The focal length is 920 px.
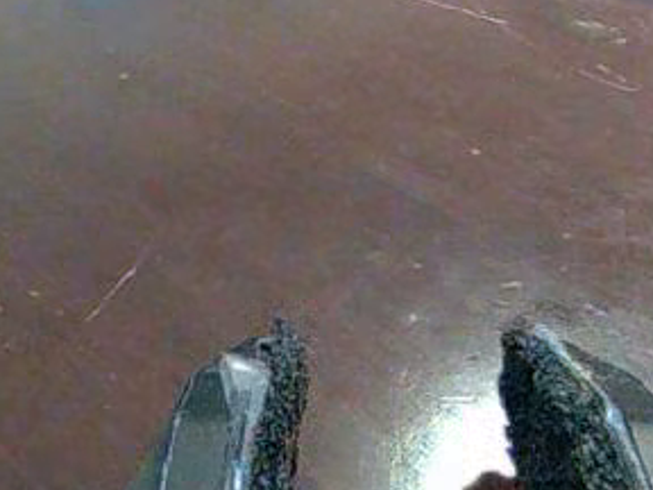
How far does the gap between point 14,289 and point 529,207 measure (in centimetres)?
8.2

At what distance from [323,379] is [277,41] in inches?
3.70

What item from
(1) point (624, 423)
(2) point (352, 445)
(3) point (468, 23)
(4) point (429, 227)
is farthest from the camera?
(3) point (468, 23)

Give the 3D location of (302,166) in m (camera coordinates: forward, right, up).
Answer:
(0.160, -0.004, 0.014)

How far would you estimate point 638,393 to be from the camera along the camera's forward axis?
87mm

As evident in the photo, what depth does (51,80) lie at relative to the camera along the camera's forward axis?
7.21 inches

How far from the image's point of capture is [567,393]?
88 millimetres

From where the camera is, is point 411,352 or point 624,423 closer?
point 624,423

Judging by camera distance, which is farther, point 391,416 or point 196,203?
point 196,203

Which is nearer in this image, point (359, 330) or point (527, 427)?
point (527, 427)

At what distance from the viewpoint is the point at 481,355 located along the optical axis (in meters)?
0.127

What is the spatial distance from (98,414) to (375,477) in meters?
0.037

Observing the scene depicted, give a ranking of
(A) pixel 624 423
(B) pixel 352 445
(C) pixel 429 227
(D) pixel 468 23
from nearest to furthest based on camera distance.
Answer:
(A) pixel 624 423
(B) pixel 352 445
(C) pixel 429 227
(D) pixel 468 23

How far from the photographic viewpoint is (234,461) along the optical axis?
0.079 m

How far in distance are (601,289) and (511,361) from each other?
43 mm

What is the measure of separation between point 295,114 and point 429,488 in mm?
83

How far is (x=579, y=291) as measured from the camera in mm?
135

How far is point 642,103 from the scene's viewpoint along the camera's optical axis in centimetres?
17.1

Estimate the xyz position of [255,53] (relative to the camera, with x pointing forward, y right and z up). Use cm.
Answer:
(19.0, -1.5, 3.9)

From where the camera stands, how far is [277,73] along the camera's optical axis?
7.23 inches

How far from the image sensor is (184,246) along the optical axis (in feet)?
0.473

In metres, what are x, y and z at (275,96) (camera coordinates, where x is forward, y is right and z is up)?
(0.178, -0.010, 0.029)

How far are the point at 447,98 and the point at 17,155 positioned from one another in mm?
80
